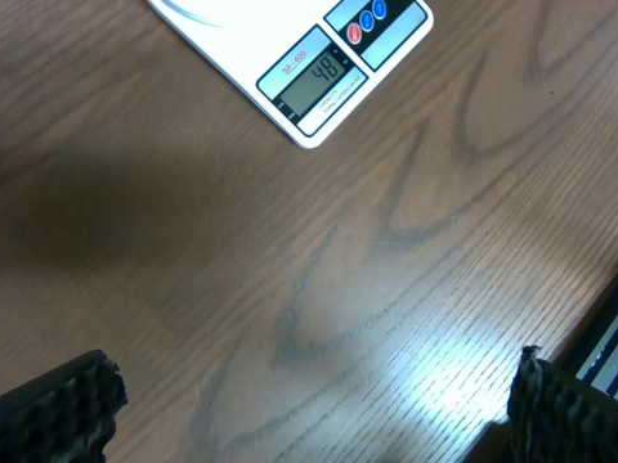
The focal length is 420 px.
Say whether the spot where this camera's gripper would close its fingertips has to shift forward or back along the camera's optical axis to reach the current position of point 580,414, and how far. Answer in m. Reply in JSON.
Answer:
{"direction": "back", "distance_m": 0.021}

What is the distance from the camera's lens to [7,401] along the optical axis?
0.068 metres

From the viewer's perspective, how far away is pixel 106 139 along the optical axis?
303mm

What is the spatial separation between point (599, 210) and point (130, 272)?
1.216 feet

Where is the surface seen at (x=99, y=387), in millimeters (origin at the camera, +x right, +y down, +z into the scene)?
(-46, 34, 92)

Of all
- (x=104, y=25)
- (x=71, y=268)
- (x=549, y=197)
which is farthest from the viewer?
(x=549, y=197)

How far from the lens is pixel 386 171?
32.3cm

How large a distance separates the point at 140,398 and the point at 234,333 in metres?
0.076

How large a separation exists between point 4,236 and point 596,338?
1.427 feet

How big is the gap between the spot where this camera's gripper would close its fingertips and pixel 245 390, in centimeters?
21.9

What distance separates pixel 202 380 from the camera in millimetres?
292

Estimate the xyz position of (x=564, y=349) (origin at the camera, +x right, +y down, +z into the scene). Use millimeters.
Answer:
(201, 92, 321)

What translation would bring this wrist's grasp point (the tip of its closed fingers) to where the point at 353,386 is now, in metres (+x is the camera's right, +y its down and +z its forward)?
(0.031, 0.078, 0.207)

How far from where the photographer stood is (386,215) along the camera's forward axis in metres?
0.319

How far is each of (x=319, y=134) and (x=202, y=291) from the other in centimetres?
14.1

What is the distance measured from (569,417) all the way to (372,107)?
284mm

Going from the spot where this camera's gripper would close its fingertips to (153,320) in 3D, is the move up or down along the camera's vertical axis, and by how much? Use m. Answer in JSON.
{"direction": "down", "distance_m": 0.028}

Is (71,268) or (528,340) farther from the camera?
(528,340)

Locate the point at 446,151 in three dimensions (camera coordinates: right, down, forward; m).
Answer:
(0.109, -0.064, 0.330)

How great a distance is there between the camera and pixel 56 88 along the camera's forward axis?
0.997ft

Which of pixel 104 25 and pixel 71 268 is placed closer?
pixel 71 268

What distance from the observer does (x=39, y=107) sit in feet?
0.988

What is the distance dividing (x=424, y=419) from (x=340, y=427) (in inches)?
2.46

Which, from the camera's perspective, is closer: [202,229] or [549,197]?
[202,229]

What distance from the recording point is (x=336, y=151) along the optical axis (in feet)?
1.051

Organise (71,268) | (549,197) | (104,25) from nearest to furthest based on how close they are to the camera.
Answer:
(71,268) < (104,25) < (549,197)

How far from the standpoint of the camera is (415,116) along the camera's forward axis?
1.084ft
